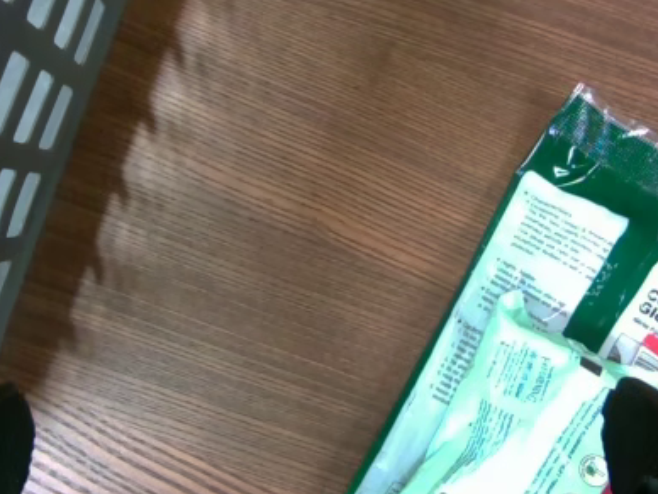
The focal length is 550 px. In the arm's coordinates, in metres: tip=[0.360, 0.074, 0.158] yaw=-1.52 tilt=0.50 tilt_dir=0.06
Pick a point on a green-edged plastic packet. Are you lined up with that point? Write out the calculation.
Green-edged plastic packet: at (646, 252)
Where the gripper would land: (317, 303)
Gap right in the image ≈ 0.152 m
Gap up in the image ≈ 0.026 m
Image right, in the arm's axes = (cos(yaw), sin(yaw)) = (cos(-1.52), sin(-1.52)) = (0.051, -0.999)
Image up, in the arm's axes = (-sin(yaw), cos(yaw)) = (0.999, 0.051)
Move = gap right × image right + gap up × image up = 0.152 × (0.051, -0.999) + 0.026 × (0.999, 0.051) = (0.034, -0.151) m
Goal = tip + move = (0.360, 0.074) + (0.034, -0.151) = (0.394, -0.077) m
Length of the move = √(0.034² + (-0.151)²) = 0.155 m
Lined up (within 0.02 m)? 0.155 ≥ 0.02, so no
